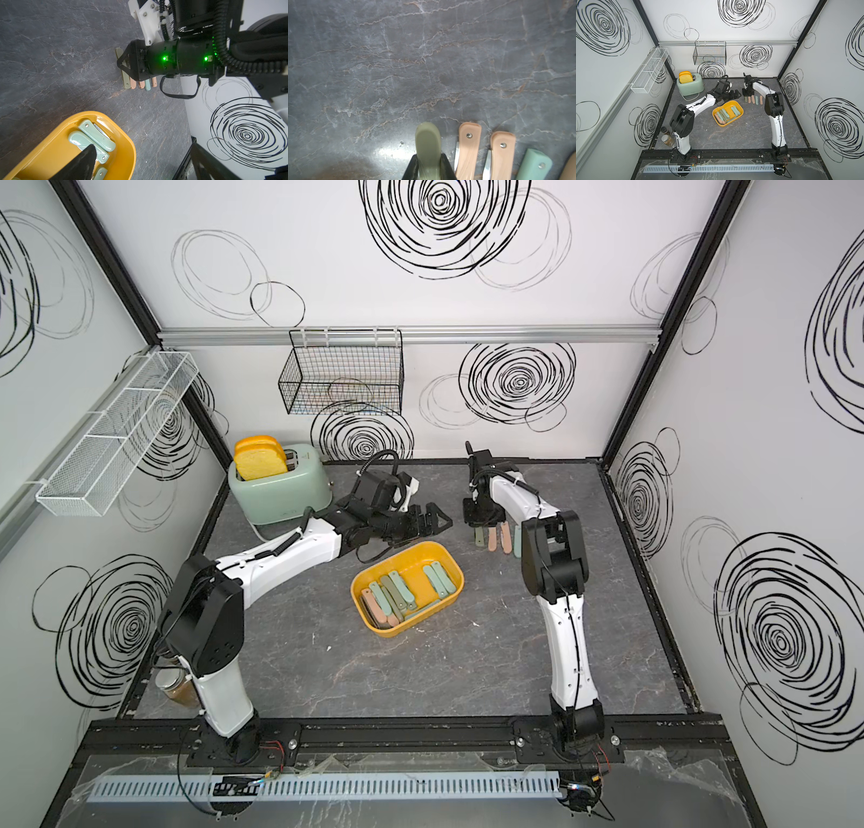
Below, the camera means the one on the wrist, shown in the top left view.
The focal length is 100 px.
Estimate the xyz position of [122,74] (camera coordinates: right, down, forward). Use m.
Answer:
(-0.056, -0.044, 0.282)

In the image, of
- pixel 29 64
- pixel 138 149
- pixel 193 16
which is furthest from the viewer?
pixel 138 149

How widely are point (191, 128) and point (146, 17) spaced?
642 millimetres

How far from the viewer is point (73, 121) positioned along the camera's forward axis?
146 millimetres

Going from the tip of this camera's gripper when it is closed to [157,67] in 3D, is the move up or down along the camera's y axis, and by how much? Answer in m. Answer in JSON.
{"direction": "up", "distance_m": 0.089}

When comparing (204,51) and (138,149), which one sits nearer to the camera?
(204,51)

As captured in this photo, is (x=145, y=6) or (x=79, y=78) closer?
(x=145, y=6)

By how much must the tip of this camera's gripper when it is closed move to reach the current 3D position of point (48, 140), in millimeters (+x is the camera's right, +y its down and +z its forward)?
(-116, 6, 27)

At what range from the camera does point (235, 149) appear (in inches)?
19.86

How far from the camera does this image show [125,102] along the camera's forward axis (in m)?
0.29

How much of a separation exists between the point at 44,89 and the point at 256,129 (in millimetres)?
736

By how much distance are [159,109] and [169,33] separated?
0.898ft

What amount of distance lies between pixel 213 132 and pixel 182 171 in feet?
0.88

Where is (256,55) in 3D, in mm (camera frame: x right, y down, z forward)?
(110, -32, 97)

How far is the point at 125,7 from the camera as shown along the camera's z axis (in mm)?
322

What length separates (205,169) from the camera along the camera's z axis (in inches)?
2.90

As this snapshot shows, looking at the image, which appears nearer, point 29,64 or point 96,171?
point 29,64

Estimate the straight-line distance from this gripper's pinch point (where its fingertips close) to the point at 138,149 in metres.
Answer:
0.24

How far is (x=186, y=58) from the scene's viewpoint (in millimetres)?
144

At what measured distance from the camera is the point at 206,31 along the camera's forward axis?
0.430ft

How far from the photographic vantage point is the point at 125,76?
28.6 cm

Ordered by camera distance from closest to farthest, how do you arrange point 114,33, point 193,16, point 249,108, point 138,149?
point 193,16
point 114,33
point 138,149
point 249,108

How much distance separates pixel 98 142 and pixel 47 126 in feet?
0.31

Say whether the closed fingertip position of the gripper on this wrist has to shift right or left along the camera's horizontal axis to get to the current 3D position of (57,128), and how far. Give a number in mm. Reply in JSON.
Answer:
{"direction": "left", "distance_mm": 112}

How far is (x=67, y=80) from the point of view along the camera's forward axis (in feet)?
0.65

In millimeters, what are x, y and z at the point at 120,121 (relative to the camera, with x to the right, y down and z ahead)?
(-59, 76, 272)

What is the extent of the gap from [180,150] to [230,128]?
0.27 meters
